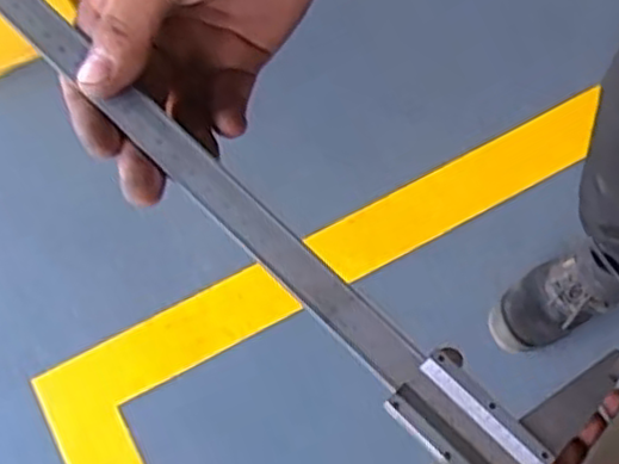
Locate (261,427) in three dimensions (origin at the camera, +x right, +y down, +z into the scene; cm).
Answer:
(-7.2, 30.6, 125.8)

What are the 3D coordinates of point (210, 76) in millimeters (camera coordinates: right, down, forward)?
(-44, -71, 367)

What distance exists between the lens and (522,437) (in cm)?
28.6

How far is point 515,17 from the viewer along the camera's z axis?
4.520 feet

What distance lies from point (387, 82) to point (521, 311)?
0.456 meters

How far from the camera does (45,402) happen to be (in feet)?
4.070

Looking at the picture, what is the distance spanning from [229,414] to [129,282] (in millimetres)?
268

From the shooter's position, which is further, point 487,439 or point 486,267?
point 486,267

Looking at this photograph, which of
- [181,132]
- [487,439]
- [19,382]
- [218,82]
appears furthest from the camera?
[19,382]

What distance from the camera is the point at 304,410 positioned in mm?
1266

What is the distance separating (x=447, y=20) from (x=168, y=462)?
2.784ft

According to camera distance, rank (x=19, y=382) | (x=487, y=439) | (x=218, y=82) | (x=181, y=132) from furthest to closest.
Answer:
(x=19, y=382) → (x=218, y=82) → (x=181, y=132) → (x=487, y=439)

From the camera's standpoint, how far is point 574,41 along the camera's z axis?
1406mm

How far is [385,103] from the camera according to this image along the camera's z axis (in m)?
1.361

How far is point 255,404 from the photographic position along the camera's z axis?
1.263 m

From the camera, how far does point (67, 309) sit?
1.295 meters

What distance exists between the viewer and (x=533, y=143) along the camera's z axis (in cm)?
130.2

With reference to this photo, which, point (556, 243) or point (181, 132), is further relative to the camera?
point (556, 243)

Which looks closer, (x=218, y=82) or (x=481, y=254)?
(x=218, y=82)

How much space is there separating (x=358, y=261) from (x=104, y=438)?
465mm

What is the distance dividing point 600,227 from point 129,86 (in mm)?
605

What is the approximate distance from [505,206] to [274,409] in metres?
0.496

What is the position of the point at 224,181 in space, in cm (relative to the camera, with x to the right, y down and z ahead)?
(-3.3, -2.0, 32.2)
